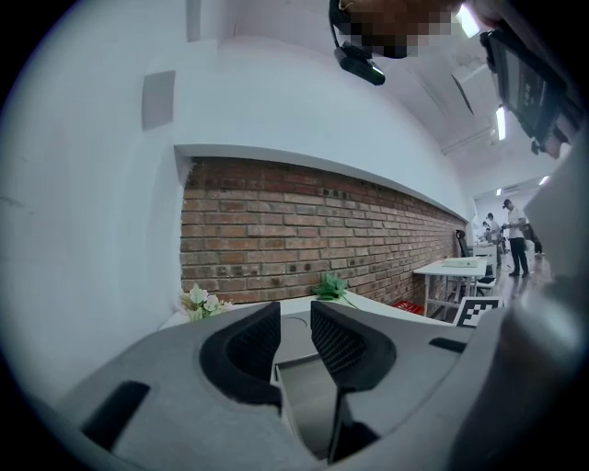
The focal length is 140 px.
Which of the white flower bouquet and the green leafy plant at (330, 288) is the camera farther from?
green leafy plant
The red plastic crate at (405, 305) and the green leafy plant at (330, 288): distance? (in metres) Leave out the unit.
0.756
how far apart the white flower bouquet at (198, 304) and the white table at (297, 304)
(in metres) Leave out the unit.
0.385
